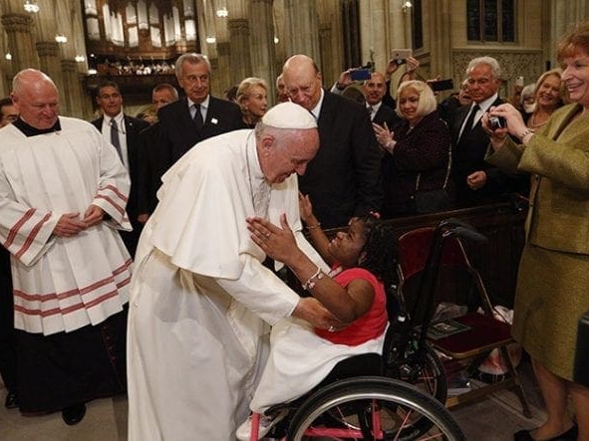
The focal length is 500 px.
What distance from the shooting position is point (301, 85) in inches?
121

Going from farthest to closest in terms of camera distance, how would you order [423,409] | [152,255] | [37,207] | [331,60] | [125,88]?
[125,88] → [331,60] → [37,207] → [152,255] → [423,409]

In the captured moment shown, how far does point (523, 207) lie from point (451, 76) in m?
11.8

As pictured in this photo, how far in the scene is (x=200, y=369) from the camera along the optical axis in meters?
2.06

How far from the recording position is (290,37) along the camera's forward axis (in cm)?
1297

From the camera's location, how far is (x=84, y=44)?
28572 millimetres

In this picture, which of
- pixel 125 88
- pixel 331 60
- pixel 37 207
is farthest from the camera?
pixel 125 88

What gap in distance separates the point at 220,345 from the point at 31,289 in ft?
4.55

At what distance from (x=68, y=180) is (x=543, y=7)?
16.3 meters

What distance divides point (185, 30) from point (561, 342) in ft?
107

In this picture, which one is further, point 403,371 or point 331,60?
point 331,60

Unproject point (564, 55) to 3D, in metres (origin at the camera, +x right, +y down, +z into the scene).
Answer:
(1.06, -0.65, 1.96)

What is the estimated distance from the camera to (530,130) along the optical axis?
6.87ft

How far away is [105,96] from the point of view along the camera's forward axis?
4302 millimetres

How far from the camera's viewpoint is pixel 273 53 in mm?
16137

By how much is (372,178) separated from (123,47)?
1216 inches

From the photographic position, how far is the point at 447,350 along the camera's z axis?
7.57 ft

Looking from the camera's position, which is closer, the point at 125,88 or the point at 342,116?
the point at 342,116

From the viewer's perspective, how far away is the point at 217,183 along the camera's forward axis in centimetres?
182

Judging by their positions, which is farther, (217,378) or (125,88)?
(125,88)

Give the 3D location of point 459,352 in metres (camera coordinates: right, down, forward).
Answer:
(0.76, 0.61, 2.28)

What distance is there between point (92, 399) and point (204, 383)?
4.70 feet

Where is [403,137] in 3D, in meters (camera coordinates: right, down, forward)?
(0.75, -0.57, 3.47)
